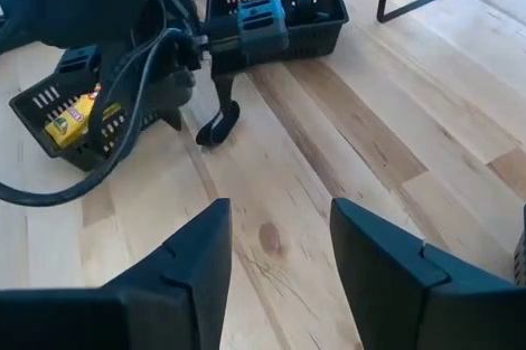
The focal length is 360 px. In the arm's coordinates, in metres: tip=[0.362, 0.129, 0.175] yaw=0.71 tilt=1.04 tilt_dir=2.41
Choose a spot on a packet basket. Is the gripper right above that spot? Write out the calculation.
Packet basket: pixel (80, 115)
Where the gripper would land: (323, 335)
Offset right in the image ≈ -0.214 m
Offset up in the image ≈ 0.192 m
Image right, in the arm's axes = (cos(yaw), sin(yaw)) = (cos(0.71), sin(0.71)) = (0.758, 0.652)
Image up, in the arm's axes = (-sin(yaw), cos(yaw)) = (-0.652, 0.758)
Move = offset right · image right + offset up · image up = -0.214 · (0.758, 0.652) + 0.192 · (-0.652, 0.758) = (-0.287, 0.006) m
Target = tip + move = (0.362, 0.129) + (-0.287, 0.006) = (0.075, 0.135) m
Length of the move = √((-0.287)² + 0.006²) = 0.287 m
Lined up (within 0.02 m)? 0.287 ≥ 0.02, so no
